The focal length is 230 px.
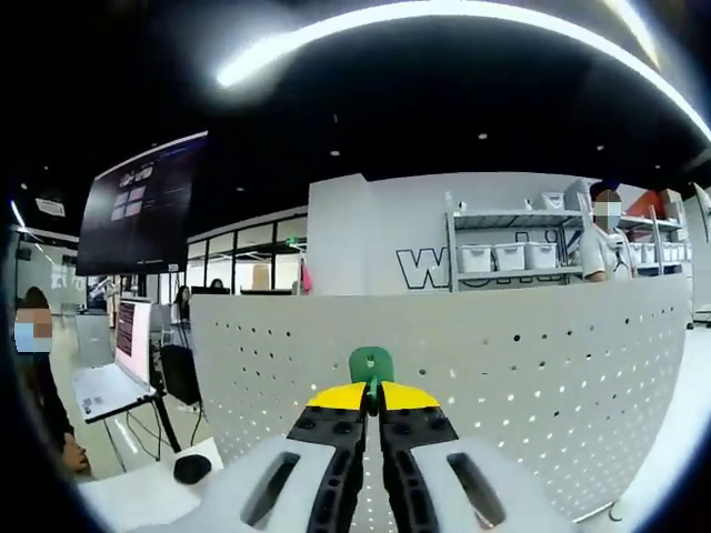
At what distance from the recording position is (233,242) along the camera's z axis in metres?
4.24

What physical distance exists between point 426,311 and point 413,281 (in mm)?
2523

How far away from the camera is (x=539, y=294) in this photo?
0.489 feet

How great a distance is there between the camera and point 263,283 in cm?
396.6

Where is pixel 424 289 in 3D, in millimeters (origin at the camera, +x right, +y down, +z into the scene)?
(625, 180, 2609)

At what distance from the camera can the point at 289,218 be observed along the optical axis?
3955 millimetres

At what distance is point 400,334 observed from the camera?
0.18 metres

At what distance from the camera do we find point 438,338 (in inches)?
6.82

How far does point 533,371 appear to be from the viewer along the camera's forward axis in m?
0.14

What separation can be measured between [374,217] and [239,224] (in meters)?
3.14

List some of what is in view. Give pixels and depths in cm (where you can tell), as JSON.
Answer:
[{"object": "mounting plate", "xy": [534, 354], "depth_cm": 14.6}, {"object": "green hook", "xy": [372, 364], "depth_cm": 12.6}, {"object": "laptop", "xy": [110, 371]}]

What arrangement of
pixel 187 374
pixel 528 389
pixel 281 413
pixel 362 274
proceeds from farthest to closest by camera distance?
pixel 362 274
pixel 187 374
pixel 281 413
pixel 528 389

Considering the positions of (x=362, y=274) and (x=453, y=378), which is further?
(x=362, y=274)

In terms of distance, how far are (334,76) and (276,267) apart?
3228mm

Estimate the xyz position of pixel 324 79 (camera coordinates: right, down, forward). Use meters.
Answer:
(-0.388, -1.686, 1.497)

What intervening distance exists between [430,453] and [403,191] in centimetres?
296.2

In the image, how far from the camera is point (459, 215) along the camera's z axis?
6.576 feet

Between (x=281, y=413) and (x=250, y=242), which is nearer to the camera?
(x=281, y=413)
